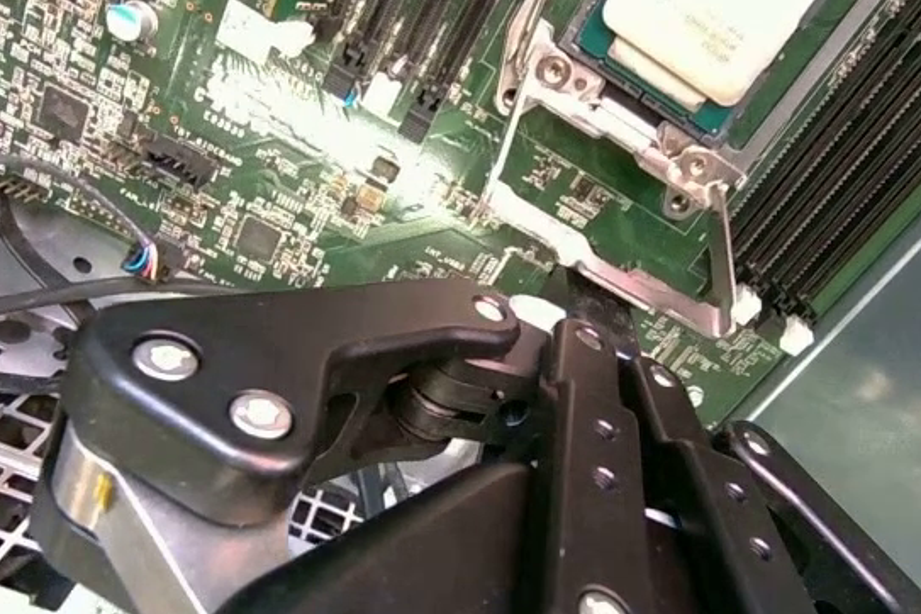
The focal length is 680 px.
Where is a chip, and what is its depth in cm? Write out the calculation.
Position in the image: (63, 112)
Endpoints: (39, 107), (85, 121)
Span in pixels = sqrt((85 - 39)**2 + (121 - 107)**2) = 48 px
Actual span ~ 1.2 cm
Distance = focal length * actual span / span in pixels = 680 * 1.2 / 48 = 17.0 cm
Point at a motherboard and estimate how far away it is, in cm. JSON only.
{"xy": [704, 124], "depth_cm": 17.8}
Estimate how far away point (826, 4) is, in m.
0.167
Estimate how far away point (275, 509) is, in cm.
7.1
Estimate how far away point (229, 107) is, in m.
0.180
